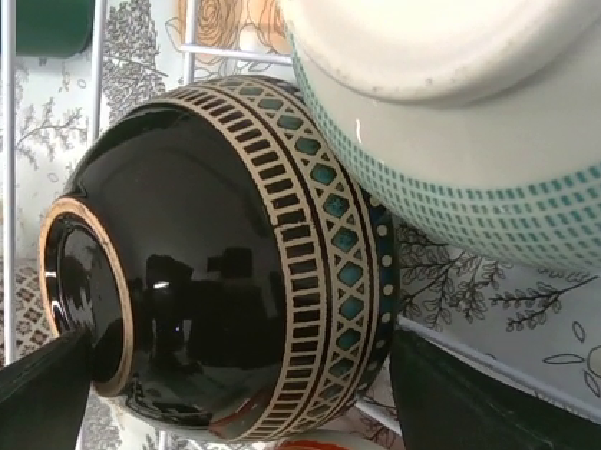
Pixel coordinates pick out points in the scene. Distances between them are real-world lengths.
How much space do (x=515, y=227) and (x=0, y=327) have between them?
0.238m

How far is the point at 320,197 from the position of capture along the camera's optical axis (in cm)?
12.2

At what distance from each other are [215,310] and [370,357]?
40mm

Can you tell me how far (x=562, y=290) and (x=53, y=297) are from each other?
13.0 cm

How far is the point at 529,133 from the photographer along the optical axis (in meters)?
0.074

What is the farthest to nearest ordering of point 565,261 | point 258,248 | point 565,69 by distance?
1. point 258,248
2. point 565,261
3. point 565,69

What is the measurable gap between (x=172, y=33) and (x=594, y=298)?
181 mm

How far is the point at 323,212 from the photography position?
4.77 inches

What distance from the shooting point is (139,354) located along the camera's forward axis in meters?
0.119

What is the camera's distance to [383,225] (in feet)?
0.423

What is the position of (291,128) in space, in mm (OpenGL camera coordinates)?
(-2, 21, -127)

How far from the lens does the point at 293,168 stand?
0.400 ft

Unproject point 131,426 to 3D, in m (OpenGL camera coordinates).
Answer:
(-0.091, -0.108, -0.288)

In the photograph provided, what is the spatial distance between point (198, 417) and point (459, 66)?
97 mm

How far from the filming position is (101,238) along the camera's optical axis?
0.121 m

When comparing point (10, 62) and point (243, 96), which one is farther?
point (10, 62)

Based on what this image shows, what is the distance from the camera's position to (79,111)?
287mm

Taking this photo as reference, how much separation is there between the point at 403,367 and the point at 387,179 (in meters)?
0.058

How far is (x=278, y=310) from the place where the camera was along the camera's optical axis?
4.64 inches

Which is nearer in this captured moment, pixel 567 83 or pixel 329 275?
pixel 567 83

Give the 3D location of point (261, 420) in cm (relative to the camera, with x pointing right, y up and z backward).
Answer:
(-0.9, -4.6, -12.9)

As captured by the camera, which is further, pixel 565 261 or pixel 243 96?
pixel 243 96

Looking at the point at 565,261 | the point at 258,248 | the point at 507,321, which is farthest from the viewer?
the point at 507,321
